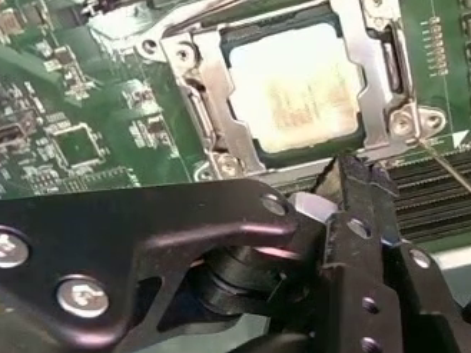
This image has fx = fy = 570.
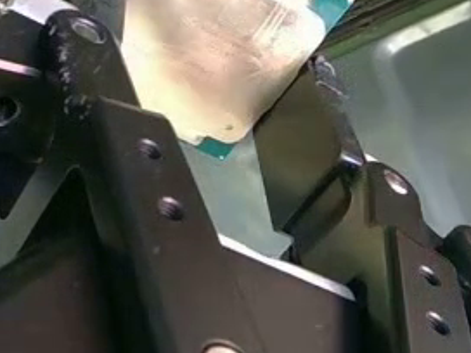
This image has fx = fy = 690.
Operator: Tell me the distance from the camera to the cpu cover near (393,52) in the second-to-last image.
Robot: The camera is 19.9 cm from the cpu cover near (393,52) in the second-to-last image.
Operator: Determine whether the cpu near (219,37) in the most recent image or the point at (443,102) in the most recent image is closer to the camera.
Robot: The cpu near (219,37) in the most recent image sits closer.
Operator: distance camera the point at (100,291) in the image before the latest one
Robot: Approximately 7.3 cm.
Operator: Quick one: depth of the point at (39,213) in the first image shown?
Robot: That's 8.2 cm.
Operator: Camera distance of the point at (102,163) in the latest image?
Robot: Somewhere near 8.1 cm.
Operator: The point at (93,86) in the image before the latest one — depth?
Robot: Roughly 22.5 cm from the viewpoint.
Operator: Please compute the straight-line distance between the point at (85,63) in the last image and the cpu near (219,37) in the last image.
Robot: That's roughly 4.6 cm.
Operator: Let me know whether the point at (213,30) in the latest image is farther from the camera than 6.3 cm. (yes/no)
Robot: yes
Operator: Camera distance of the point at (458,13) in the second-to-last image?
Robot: The point at (458,13) in the second-to-last image sits about 19.3 cm away.
